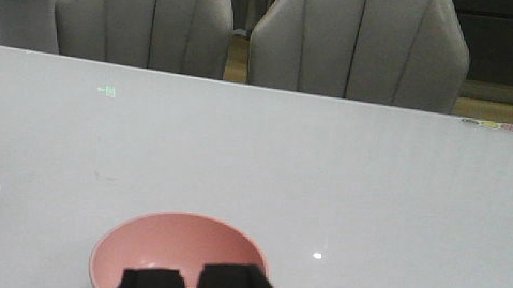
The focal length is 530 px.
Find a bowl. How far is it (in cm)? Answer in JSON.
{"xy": [177, 255], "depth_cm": 46.2}
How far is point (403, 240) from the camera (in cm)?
54.6
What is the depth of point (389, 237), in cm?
55.0
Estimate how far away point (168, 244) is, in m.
0.463
